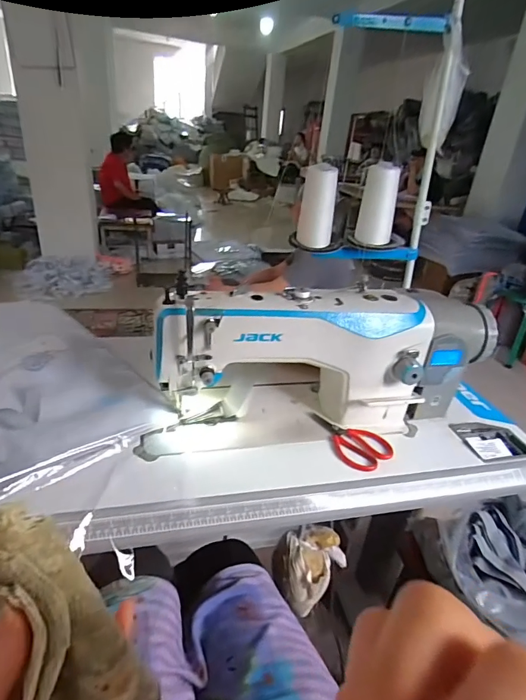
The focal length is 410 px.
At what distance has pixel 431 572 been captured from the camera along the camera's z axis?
2.802 feet

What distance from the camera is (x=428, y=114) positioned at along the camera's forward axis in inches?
32.96

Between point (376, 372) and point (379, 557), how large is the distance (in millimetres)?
738

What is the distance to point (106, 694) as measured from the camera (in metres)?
0.21

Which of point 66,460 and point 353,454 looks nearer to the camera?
point 66,460

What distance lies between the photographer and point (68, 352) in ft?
2.71

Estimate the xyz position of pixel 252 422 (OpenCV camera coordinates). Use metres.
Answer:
(-0.019, 0.129, 0.735)

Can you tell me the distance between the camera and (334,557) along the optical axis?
0.76 metres

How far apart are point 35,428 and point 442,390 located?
2.276ft

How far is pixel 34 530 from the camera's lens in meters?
0.22

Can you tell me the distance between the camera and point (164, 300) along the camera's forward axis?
0.60m

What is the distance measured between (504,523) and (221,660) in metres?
0.59

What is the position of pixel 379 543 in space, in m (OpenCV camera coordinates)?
(0.329, 0.547, 1.160)

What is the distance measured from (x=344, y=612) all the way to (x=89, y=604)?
1.22 metres

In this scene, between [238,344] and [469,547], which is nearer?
[238,344]

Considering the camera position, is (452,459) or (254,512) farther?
(452,459)

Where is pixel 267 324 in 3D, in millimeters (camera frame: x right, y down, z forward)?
(7, -38, 619)

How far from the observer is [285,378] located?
2.684 feet

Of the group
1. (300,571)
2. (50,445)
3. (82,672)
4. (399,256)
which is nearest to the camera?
(82,672)

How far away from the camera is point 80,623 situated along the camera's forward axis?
0.21 meters

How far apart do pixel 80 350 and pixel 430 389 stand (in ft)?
2.25

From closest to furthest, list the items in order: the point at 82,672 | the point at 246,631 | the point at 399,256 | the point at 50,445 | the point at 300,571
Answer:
the point at 82,672 → the point at 246,631 → the point at 50,445 → the point at 300,571 → the point at 399,256

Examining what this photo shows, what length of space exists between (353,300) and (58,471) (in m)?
0.51
